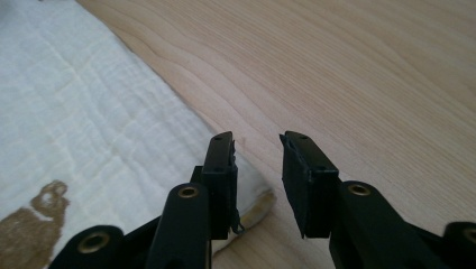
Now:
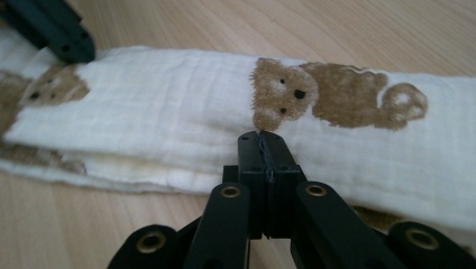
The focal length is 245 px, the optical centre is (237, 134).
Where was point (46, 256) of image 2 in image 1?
out of view
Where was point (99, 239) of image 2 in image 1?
out of view
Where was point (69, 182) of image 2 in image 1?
out of view
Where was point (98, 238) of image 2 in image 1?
out of view
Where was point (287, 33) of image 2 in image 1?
[125, 17]
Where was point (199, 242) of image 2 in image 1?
on the gripper
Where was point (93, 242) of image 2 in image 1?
out of view
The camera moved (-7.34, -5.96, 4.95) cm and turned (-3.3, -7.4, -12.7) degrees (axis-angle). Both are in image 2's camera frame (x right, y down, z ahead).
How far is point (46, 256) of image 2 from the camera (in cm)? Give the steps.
Match in image 1: out of view, so can't triangulate
Depth ≈ 10.4 cm
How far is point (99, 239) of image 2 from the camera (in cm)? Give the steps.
Match in image 1: out of view, so can't triangulate
Depth ≈ 10.6 cm
